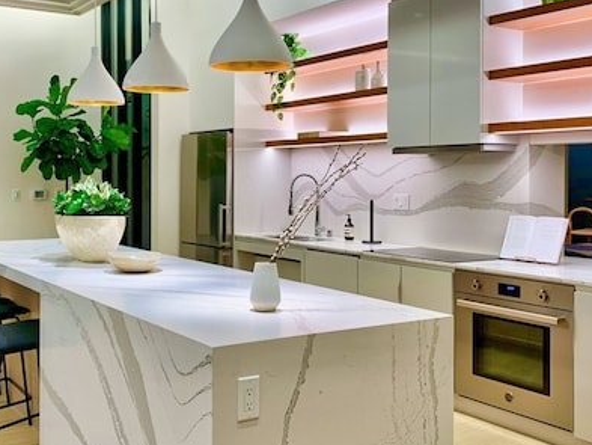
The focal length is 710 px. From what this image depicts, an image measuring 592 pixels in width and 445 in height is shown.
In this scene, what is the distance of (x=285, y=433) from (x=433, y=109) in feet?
9.45

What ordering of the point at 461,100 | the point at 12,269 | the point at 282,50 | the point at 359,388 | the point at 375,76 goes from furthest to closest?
the point at 375,76, the point at 461,100, the point at 12,269, the point at 282,50, the point at 359,388

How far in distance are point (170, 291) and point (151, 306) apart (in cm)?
37

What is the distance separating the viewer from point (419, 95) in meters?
4.60

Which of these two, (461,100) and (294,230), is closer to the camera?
(294,230)

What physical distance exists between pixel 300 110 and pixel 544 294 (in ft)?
10.0

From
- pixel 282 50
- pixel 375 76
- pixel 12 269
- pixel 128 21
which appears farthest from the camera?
pixel 128 21

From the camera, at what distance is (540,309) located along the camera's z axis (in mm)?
3797

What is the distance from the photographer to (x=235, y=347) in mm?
2021

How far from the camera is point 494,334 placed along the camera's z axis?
13.5 feet

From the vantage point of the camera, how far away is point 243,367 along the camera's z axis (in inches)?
80.0

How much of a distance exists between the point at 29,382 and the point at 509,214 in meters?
3.14

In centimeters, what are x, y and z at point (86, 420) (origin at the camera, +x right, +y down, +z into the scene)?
(-82, 77, 277)

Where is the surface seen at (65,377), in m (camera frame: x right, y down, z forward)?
(-0.96, 0.65, 2.93)

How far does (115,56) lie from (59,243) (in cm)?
306

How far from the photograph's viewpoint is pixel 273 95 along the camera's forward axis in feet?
20.5

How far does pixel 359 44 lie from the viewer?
5.61 m

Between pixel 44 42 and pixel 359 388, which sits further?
pixel 44 42

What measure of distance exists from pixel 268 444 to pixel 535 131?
9.52 ft

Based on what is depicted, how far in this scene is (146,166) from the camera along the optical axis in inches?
269

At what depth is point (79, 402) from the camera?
9.27 ft

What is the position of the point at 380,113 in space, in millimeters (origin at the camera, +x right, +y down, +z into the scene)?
(655, -851, 5622)

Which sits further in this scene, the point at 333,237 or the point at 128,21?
the point at 128,21
